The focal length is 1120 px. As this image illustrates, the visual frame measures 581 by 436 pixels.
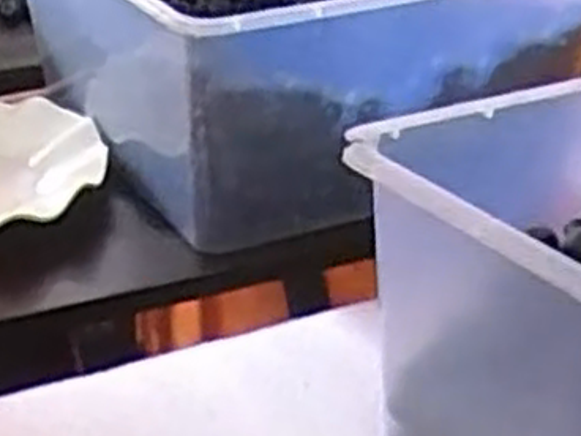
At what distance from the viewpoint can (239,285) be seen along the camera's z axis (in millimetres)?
628

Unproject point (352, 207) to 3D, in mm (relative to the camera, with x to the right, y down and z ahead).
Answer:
(35, -6, 646)

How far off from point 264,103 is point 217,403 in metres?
0.169

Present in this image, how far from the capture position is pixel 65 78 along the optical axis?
75.8 centimetres

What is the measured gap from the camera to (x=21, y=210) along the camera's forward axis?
60.3 centimetres

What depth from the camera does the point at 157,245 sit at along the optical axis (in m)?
0.632

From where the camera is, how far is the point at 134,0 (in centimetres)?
56.6

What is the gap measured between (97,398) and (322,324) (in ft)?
0.411

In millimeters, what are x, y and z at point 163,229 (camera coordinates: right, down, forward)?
(-74, 7, 647)

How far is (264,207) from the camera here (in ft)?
2.039

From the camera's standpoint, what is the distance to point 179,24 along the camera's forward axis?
1.755 feet

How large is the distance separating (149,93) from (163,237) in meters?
0.099

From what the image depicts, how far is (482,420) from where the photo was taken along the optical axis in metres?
0.387

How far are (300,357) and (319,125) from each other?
5.62 inches

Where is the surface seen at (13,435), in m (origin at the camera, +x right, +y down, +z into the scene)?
(-0.116, 0.091, 0.462)

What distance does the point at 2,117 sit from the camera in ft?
2.345

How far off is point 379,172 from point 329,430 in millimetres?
150

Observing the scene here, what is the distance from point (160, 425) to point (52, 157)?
0.863 ft
